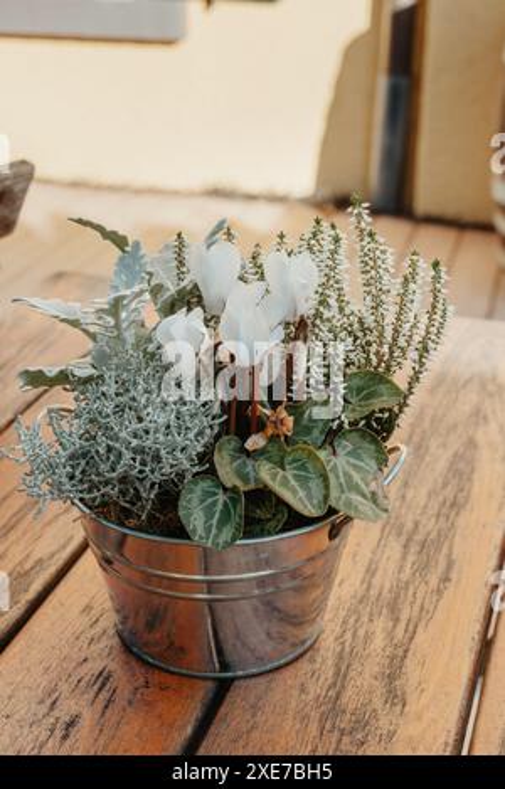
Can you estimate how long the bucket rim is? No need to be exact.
Around 8 inches

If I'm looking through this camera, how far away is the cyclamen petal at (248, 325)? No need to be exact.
Around 40 inches

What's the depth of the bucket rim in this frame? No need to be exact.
Around 40 inches

